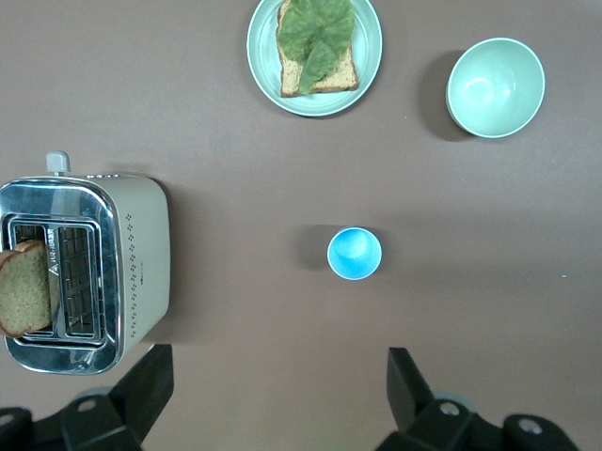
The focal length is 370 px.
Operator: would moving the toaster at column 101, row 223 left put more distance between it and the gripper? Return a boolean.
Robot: true
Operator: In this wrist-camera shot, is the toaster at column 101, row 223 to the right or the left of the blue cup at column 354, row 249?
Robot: left
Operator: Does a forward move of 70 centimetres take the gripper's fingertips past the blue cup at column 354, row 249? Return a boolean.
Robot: true
